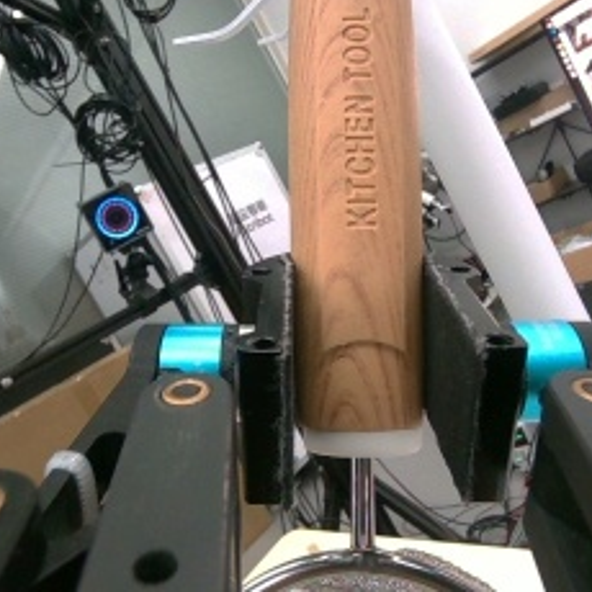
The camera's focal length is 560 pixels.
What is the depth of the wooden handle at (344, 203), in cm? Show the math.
Actual span ≈ 2.4 cm
Edges: (292, 205), (418, 202)
Apparent span = √((418 - 292)² + (205 - 202)²) = 126 px
Depth = focal length · actual span / apparent span = 560 · 2.4 / 126 = 10.7 cm
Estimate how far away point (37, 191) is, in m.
2.754
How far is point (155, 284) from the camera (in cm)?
141.8
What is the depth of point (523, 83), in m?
2.828
